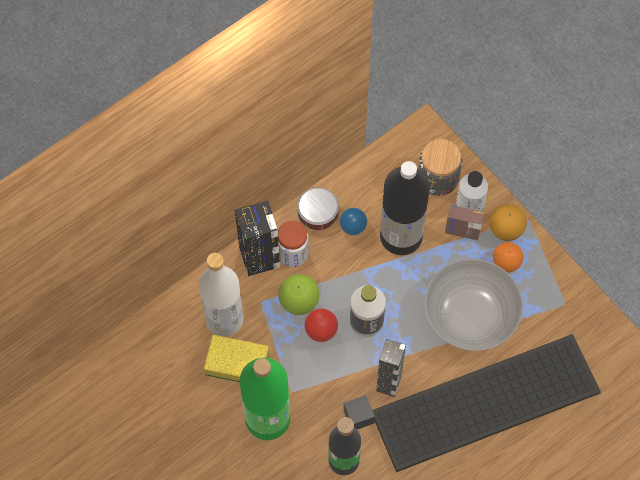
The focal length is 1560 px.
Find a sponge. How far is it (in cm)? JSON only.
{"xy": [231, 357], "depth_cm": 305.6}
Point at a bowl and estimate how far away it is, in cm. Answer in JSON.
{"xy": [473, 304], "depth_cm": 313.6}
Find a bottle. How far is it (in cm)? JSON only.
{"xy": [367, 311], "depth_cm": 300.5}
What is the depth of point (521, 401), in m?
3.040
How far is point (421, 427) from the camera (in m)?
3.019
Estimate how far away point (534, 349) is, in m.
3.087
